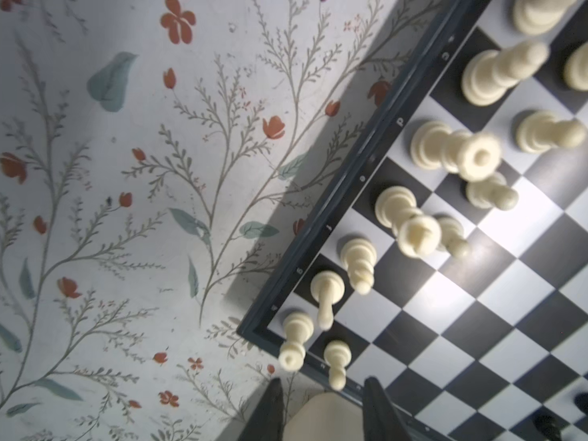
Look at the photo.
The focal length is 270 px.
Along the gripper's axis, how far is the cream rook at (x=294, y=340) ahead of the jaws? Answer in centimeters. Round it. Roughly 4 cm
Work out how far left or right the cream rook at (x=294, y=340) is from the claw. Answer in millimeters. Left by 13 mm
